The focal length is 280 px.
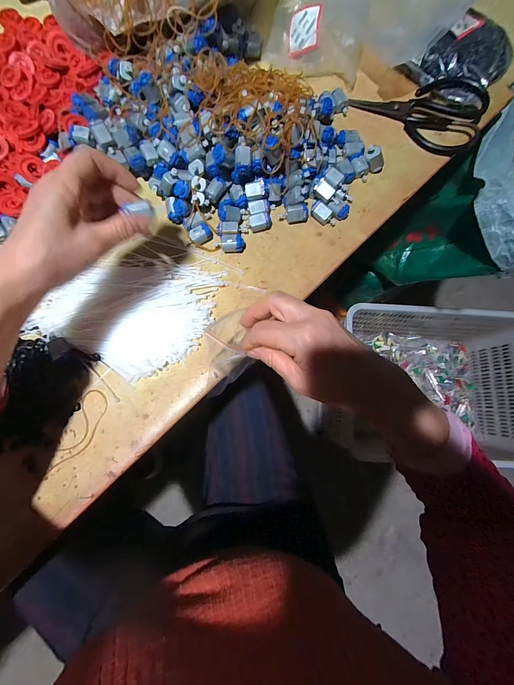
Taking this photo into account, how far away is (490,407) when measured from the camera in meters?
0.97

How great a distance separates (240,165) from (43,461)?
0.40m

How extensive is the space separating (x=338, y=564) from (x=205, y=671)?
2.753ft

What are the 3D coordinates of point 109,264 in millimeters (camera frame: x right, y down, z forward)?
(-185, -98, 350)

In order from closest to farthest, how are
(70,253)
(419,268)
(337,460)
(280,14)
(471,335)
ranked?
(70,253) → (280,14) → (419,268) → (337,460) → (471,335)

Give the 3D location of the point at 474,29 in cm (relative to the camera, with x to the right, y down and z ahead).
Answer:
(29.6, -42.6, 37.9)

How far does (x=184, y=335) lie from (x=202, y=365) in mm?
42

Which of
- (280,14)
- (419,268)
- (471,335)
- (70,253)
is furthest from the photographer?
(471,335)

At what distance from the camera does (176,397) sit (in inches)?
12.64

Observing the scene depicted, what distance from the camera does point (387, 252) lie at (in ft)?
2.00

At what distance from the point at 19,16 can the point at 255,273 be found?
21.47 inches

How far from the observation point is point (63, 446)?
0.31m

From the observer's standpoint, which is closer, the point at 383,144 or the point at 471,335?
the point at 383,144

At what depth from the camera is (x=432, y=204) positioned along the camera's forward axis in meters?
0.56

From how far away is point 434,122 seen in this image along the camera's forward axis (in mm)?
390

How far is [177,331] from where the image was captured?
1.083 ft

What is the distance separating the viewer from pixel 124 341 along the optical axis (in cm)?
32.5

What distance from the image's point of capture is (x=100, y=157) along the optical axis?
23.6 cm

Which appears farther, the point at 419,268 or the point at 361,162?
the point at 419,268

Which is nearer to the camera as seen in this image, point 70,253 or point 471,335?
point 70,253

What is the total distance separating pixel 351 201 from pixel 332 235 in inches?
2.16

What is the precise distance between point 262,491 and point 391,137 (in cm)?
56.4

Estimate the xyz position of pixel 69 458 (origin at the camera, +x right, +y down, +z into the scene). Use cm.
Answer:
(-20.6, 12.8, 30.6)
